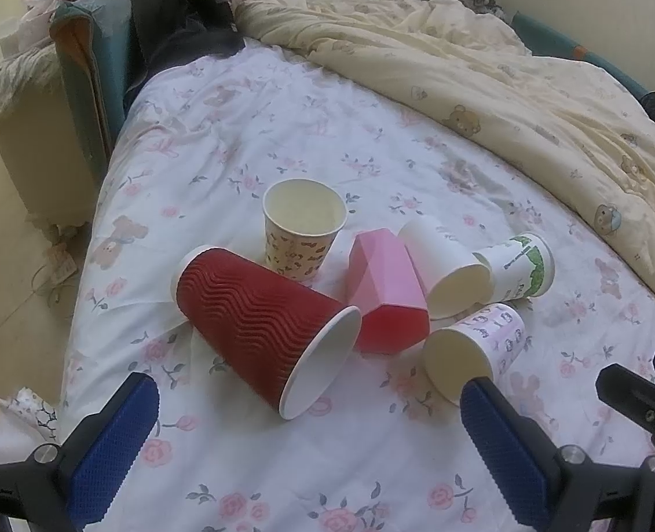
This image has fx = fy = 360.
For pixel <269, 246> versus pixel <267, 319>, the deeper object is pixel <269, 246>.
Pixel <216, 304> has a depth from the camera of 228 mm.
Going straight from pixel <280, 444> to pixel <14, 193> covers 1480 mm.
From pixel <216, 304> to pixel <422, 447> it is 185 mm.
The Euclidean distance from pixel <269, 246> to pixel <406, 168> measures 268 mm.
Between pixel <280, 444> and pixel <14, 193>, the one more in the foreground is pixel <280, 444>.
Seen from the camera, pixel <406, 168> lies at a depth of 478 mm.
